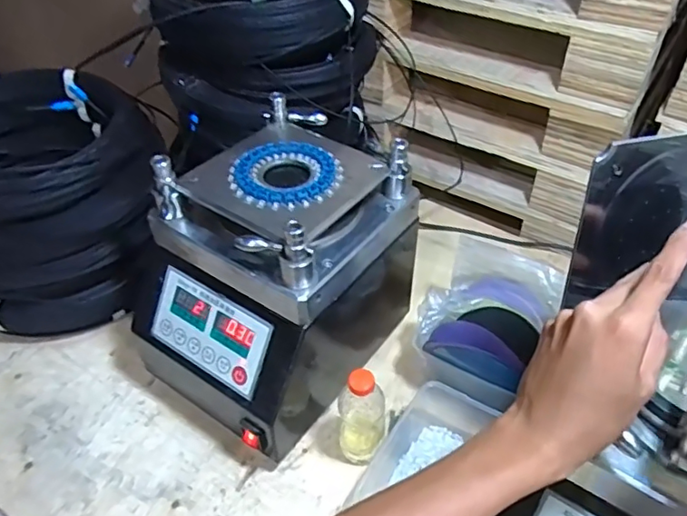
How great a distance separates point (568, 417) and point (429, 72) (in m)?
0.785

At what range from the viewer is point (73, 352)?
0.778 meters

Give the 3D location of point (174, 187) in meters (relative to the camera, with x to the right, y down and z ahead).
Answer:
(-0.172, -0.072, 0.584)

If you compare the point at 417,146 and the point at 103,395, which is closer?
the point at 103,395

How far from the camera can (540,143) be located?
3.131 ft

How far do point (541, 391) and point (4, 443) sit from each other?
2.063 ft

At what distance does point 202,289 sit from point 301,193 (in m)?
0.153

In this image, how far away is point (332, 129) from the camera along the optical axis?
3.020 ft

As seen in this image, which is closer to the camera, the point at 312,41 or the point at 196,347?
the point at 196,347

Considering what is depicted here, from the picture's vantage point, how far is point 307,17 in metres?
0.792

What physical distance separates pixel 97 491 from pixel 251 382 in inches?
9.00

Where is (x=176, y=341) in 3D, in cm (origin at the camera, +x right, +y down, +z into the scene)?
(-18.4, 9.2, 62.9)

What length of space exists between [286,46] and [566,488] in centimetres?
66.2

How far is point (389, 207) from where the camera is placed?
623 mm

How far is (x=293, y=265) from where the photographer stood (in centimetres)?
51.2

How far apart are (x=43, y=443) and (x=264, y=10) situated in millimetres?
620

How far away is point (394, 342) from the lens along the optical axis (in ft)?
2.569

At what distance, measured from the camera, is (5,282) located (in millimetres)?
704

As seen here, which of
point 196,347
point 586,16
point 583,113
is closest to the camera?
point 196,347

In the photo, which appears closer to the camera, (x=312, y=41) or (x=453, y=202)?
(x=312, y=41)

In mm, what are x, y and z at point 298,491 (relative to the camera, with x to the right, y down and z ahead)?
(-50, 264, 633)

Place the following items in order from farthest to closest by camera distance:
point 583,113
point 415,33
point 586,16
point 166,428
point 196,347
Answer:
point 415,33, point 583,113, point 586,16, point 166,428, point 196,347

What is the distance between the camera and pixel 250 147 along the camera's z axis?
2.099ft
